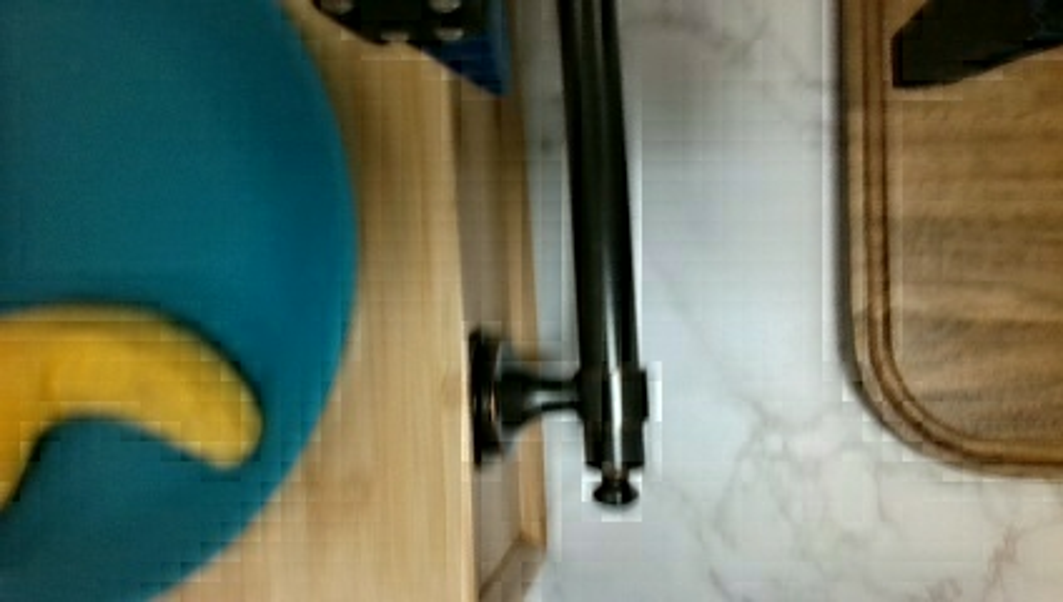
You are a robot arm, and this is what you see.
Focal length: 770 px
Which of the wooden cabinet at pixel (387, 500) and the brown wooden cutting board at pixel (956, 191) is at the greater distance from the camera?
The farther one is the brown wooden cutting board.

